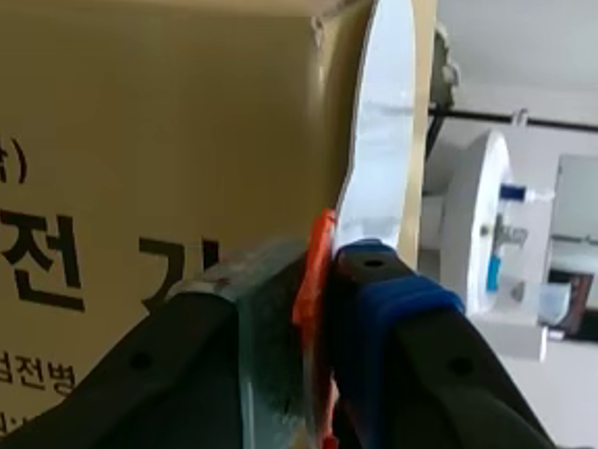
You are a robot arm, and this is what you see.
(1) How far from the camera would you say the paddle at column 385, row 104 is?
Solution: Around 0.149 m.
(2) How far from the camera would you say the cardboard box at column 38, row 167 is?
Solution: Around 0.150 m.
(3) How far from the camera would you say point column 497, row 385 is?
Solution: Around 0.086 m.
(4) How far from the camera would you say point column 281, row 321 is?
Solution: Around 0.111 m.
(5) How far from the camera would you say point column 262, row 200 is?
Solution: Around 0.136 m.
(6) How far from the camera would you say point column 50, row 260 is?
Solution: Around 0.158 m.
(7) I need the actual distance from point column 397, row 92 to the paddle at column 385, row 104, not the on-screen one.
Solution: Around 0.008 m.
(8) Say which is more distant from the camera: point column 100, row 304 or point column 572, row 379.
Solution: Point column 572, row 379.
